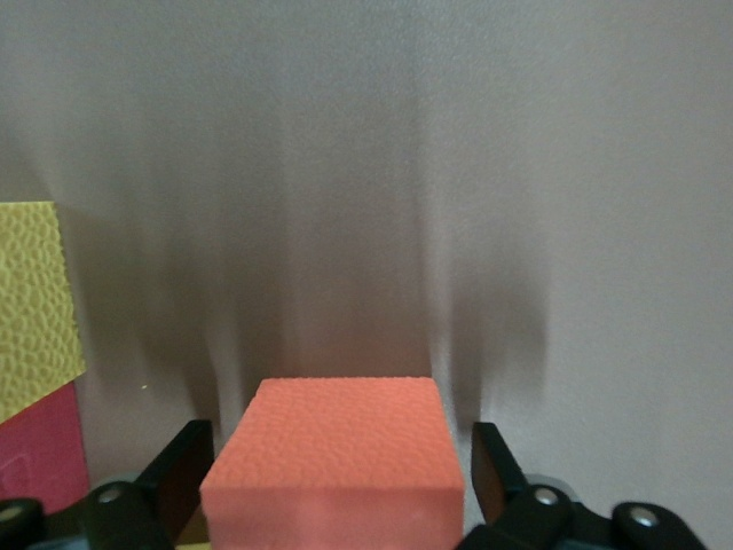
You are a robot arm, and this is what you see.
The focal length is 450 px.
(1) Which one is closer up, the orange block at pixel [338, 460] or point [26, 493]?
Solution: the orange block at pixel [338, 460]
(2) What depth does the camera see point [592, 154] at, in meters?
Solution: The depth is 0.135 m.
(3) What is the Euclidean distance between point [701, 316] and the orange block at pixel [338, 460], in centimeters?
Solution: Best guess: 12.6 cm.
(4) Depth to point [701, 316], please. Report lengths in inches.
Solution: 5.7 in.
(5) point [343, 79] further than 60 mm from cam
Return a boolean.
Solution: true
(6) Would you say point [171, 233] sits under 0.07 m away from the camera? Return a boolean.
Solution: false
